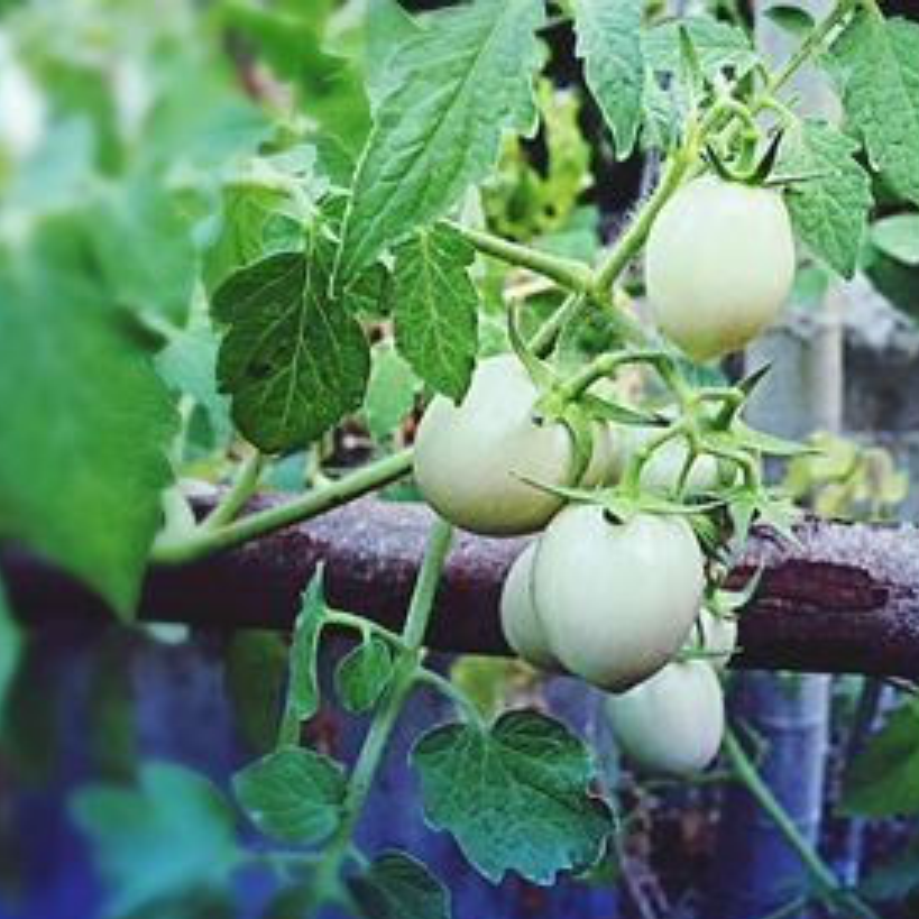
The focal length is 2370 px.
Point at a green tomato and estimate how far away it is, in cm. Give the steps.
Pixel: (496, 452)
Edge pixels: (412, 452), (607, 456)
Size in the image = sqrt((607 - 412)^2 + (456 - 452)^2) = 195 px
Physical size ≈ 4.3 cm
Distance from the camera = focal length * physical size / size in the image = 2370 * 4.3 / 195 = 52.3 cm
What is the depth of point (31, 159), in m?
0.360
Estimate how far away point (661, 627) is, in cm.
50.4
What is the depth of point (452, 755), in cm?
55.3
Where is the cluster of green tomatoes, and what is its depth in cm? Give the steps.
Pixel: (624, 479)
Edge pixels: (617, 742), (691, 183)
Size in the image = sqrt((691 - 617)^2 + (742 - 183)^2) = 564 px
Physical size ≈ 12.2 cm
Distance from the camera = focal length * physical size / size in the image = 2370 * 12.2 / 564 = 51.3 cm
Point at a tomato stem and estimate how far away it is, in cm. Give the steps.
Pixel: (395, 688)
Edge pixels: (334, 866), (449, 523)
Size in the image = sqrt((449 - 334)^2 + (866 - 523)^2) = 362 px
Physical size ≈ 8.5 cm
Distance from the camera = focal length * physical size / size in the image = 2370 * 8.5 / 362 = 55.6 cm
